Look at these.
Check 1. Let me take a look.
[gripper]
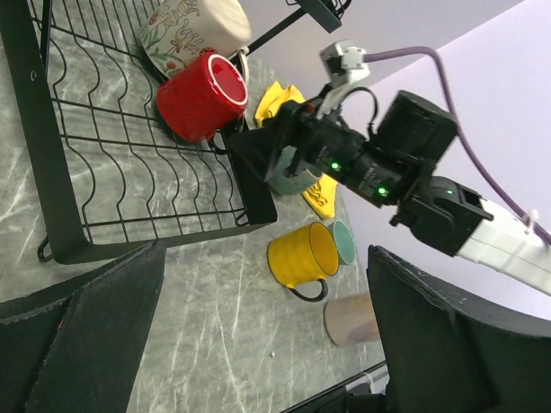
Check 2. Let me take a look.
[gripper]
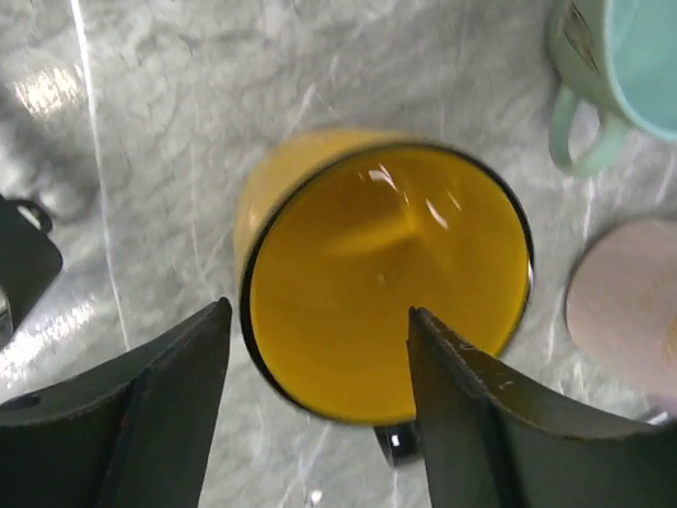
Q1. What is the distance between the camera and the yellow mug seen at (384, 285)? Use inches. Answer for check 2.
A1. 8.7 inches

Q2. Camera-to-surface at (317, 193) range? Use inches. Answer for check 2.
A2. 8.2 inches

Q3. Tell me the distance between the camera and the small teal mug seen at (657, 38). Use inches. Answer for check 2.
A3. 8.1 inches

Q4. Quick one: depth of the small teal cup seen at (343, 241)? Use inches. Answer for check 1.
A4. 28.1 inches

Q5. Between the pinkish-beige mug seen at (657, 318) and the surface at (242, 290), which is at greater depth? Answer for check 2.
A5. the pinkish-beige mug seen at (657, 318)

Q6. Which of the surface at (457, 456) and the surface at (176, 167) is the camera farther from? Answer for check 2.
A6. the surface at (176, 167)

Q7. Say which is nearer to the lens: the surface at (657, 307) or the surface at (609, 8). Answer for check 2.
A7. the surface at (609, 8)

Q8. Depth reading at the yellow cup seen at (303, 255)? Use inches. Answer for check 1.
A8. 20.5 inches

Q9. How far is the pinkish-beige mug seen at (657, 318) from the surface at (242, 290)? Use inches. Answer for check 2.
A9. 7.2 inches

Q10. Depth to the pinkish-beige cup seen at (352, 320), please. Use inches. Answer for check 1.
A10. 23.7 inches

